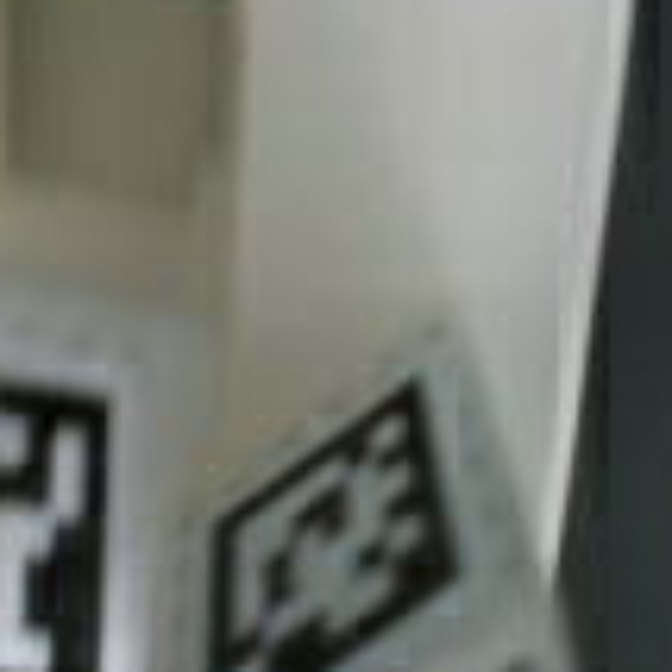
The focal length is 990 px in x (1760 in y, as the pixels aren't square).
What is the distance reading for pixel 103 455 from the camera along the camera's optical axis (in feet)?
0.300

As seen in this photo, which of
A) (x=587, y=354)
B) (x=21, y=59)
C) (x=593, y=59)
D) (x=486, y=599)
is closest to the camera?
(x=486, y=599)

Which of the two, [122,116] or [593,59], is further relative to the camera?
[122,116]

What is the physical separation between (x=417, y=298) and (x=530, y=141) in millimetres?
13

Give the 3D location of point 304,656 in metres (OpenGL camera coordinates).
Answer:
(-0.002, -0.014, -0.074)

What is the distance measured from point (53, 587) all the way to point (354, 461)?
0.030 meters

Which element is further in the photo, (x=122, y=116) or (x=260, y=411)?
(x=122, y=116)

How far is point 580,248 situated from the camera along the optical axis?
9.4 cm

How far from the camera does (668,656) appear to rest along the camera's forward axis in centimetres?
21.7

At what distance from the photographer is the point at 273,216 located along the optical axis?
9.2cm

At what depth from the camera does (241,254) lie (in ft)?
0.304

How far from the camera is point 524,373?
0.314 ft

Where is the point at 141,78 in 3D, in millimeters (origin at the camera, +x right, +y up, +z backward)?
(-35, 26, -182)

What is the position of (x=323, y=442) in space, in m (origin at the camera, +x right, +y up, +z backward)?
(-0.001, -0.006, -0.092)

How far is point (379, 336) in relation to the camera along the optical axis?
94 millimetres

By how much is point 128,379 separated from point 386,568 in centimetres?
2.8

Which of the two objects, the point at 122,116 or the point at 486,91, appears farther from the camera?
the point at 122,116

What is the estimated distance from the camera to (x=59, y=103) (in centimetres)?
18.3

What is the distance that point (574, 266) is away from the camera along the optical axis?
0.094m

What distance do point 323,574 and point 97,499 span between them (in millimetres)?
25

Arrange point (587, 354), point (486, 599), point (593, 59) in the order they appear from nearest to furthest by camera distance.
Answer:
point (486, 599)
point (593, 59)
point (587, 354)
